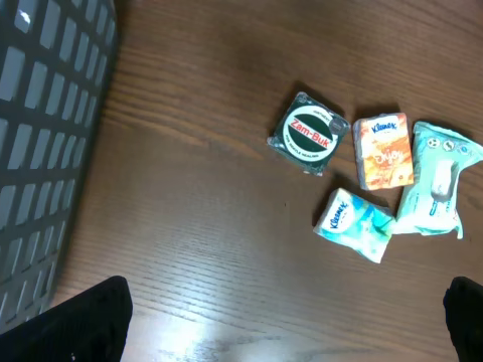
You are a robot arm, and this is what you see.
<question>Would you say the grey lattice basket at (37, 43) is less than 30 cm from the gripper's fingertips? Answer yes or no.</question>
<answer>yes</answer>
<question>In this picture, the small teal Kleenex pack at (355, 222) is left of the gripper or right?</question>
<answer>right</answer>
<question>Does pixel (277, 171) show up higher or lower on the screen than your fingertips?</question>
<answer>higher</answer>
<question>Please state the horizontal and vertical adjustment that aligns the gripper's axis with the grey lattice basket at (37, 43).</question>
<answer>left by 134 mm and up by 62 mm</answer>
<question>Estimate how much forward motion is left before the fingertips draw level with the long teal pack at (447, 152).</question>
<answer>244 mm</answer>
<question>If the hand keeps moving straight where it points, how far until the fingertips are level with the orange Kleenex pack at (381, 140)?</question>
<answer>243 mm</answer>
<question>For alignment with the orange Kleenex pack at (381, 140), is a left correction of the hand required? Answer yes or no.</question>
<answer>no</answer>
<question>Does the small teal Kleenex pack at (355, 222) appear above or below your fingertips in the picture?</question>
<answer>above</answer>
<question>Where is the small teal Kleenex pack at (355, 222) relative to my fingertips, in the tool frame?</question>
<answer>right by 70 mm, down by 106 mm and forward by 201 mm</answer>
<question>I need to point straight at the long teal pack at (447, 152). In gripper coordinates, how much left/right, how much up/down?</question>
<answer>right by 167 mm and down by 48 mm</answer>
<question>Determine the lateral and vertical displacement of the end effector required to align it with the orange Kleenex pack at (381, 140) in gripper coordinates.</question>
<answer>right by 97 mm and down by 35 mm</answer>
